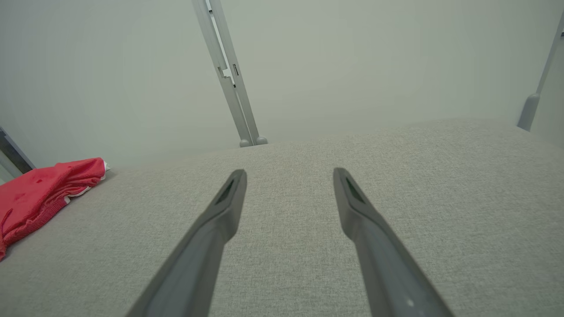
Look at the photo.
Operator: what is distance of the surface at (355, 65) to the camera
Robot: 66.8 centimetres
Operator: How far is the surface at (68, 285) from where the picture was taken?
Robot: 24.9 centimetres
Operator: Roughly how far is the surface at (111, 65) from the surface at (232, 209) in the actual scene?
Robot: 89.9 centimetres
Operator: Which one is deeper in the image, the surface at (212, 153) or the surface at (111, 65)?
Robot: the surface at (111, 65)
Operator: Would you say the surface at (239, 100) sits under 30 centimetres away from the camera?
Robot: no
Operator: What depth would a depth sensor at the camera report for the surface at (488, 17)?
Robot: 57.7 centimetres
